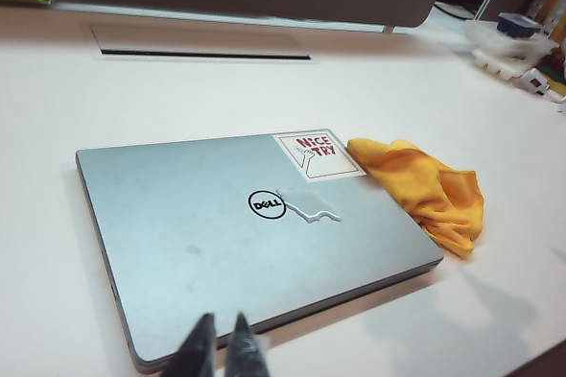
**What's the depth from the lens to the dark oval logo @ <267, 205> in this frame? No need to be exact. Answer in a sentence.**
Seen from the camera, the dark oval logo @ <267, 205> lies at a depth of 17 inches.

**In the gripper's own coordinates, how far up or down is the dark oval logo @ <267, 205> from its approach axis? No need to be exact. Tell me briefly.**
It's 7 inches down in the gripper's frame.

